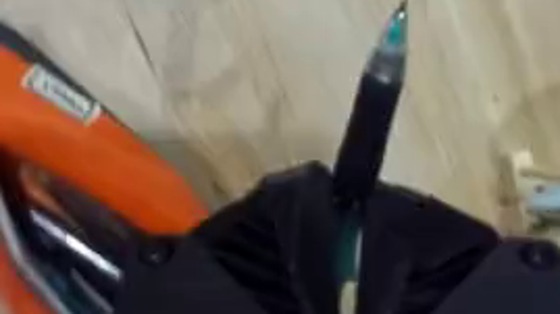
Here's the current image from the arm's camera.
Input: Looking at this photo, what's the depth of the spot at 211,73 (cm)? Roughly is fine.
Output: 44 centimeters
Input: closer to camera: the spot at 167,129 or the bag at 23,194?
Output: the bag at 23,194
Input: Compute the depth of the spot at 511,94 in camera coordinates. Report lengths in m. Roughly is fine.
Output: 0.49 meters
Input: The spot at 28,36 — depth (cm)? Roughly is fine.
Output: 41 centimeters
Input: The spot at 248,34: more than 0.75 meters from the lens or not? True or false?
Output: false
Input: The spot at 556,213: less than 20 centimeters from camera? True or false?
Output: false
